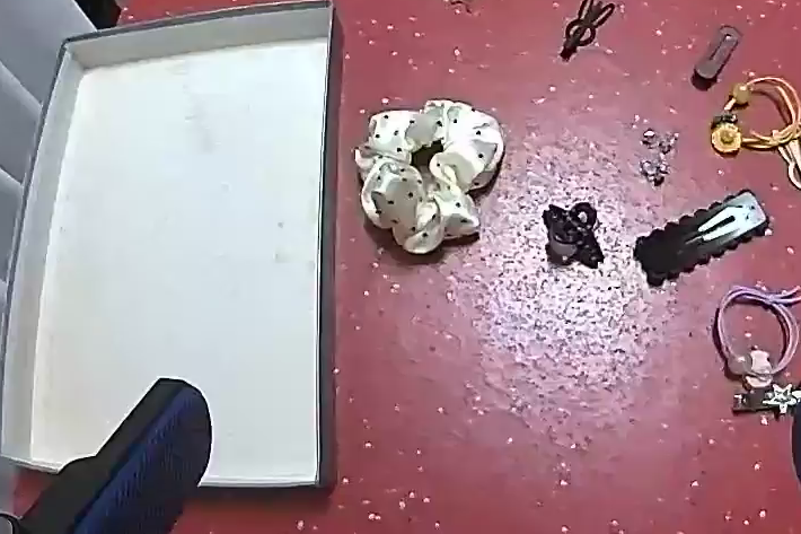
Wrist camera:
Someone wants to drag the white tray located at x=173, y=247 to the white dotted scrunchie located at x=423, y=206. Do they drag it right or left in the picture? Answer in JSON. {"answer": "right"}
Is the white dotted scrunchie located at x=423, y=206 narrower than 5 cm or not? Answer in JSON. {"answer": false}
